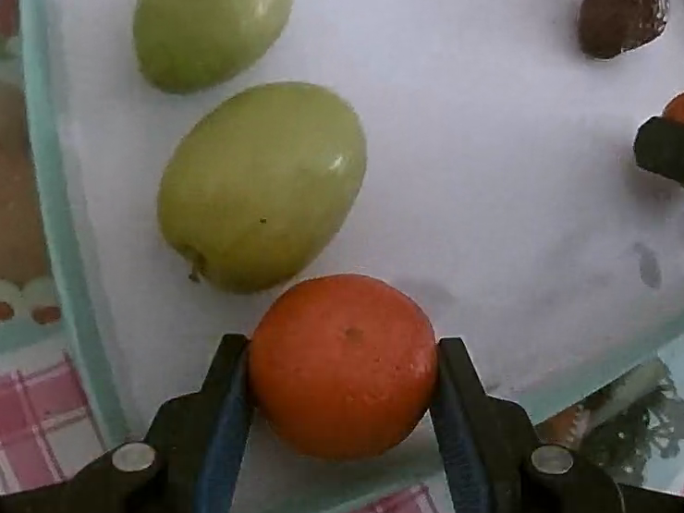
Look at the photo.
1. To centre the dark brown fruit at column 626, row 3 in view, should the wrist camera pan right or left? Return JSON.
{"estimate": "right"}
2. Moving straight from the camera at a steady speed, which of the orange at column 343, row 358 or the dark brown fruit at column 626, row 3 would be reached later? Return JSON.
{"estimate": "the dark brown fruit"}
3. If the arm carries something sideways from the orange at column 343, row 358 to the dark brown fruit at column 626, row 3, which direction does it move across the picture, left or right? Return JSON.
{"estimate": "right"}
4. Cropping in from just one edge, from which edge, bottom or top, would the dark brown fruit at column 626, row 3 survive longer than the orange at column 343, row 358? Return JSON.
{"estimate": "bottom"}
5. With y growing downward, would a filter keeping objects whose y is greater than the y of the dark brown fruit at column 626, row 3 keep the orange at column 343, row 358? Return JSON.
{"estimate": "yes"}
